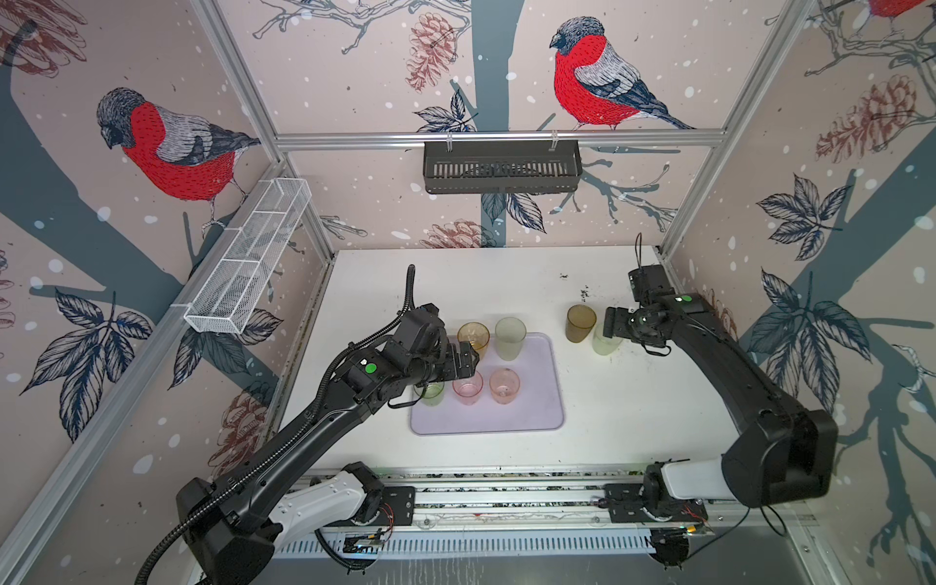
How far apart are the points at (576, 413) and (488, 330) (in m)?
0.30
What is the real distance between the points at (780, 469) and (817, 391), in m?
0.42
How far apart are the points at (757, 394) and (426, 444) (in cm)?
65.7
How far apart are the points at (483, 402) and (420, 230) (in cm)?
61.6
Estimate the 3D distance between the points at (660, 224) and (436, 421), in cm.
95.5
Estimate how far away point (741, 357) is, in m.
0.49
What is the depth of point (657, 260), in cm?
120.4
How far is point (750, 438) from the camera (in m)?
0.42
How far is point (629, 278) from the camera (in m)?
0.70
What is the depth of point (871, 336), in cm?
59.7
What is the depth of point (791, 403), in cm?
43.8
